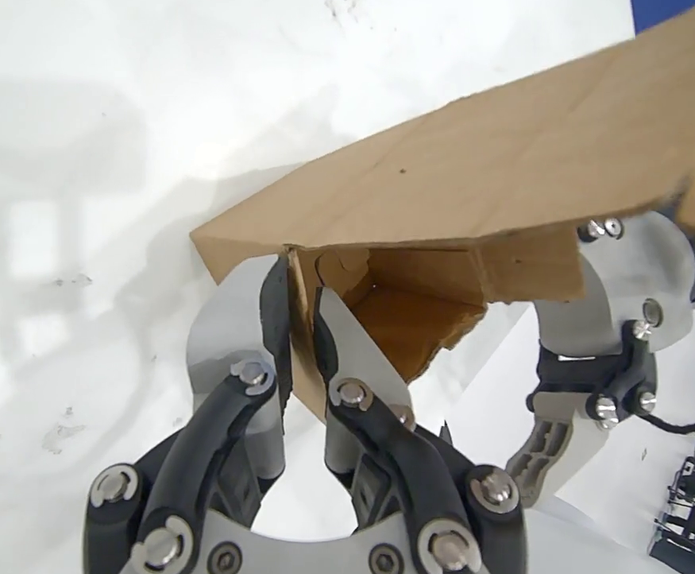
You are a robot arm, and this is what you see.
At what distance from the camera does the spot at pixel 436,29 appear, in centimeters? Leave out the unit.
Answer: 24.3
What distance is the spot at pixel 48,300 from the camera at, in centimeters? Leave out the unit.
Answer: 13.1
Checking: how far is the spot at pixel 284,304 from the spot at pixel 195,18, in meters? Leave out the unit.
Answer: 0.132
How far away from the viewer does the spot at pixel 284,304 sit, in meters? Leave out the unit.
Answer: 0.116
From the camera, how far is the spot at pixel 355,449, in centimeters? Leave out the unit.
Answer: 8.1
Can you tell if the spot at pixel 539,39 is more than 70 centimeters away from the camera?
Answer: No.
